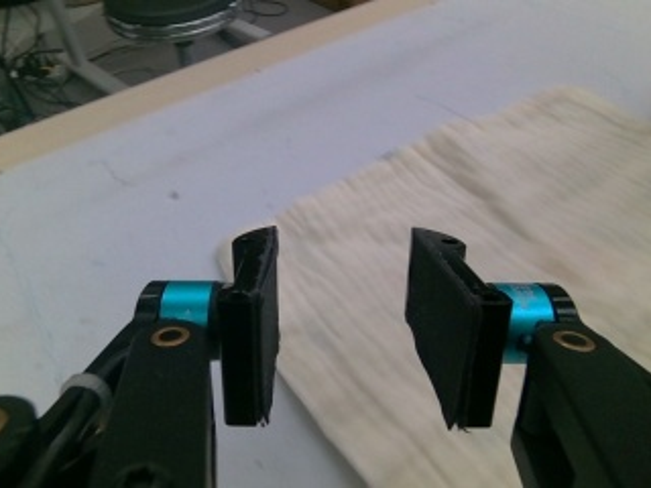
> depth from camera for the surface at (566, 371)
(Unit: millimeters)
65 mm
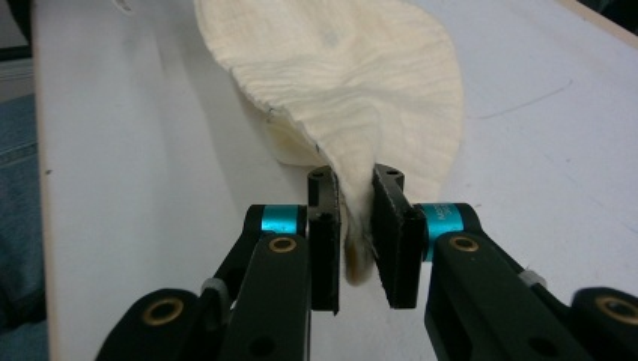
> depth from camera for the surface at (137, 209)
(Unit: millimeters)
180 mm
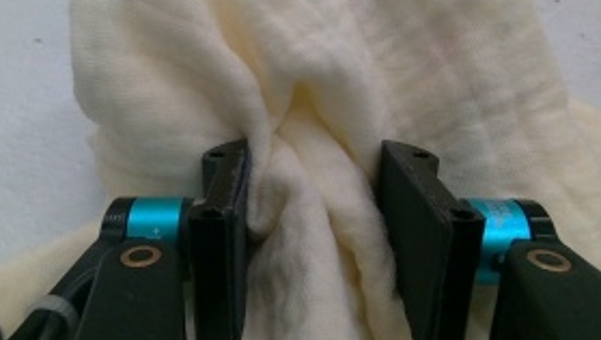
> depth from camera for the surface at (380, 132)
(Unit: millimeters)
102 mm
